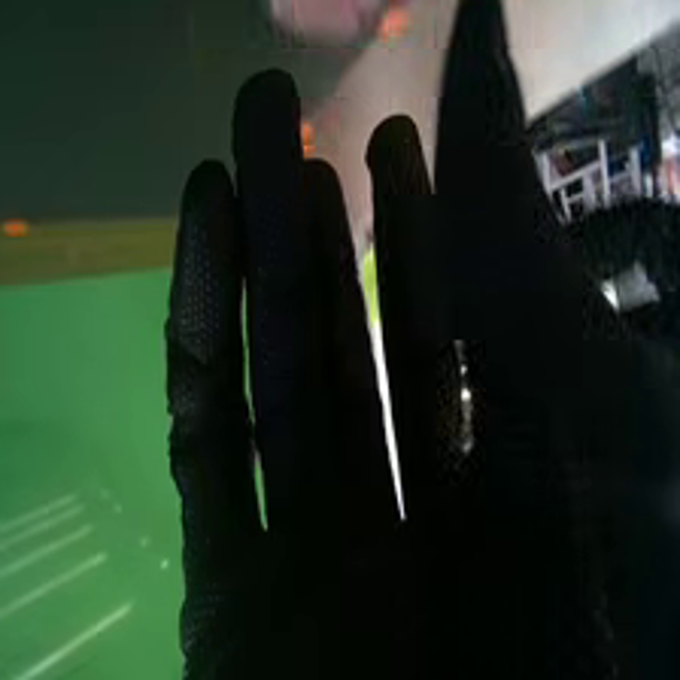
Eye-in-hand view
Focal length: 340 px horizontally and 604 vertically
The point at 326,83 has a depth from the camera of 20.8 cm.
The estimated depth of the point at 341,77 from the camera is 20.9 cm.
In the real scene, the point at 326,83 and the point at 341,77 are separated by 1.0 cm, point to point.
